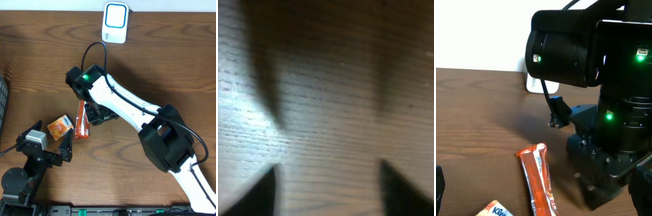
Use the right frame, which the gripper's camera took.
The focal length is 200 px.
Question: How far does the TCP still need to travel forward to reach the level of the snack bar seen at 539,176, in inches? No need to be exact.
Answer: 5

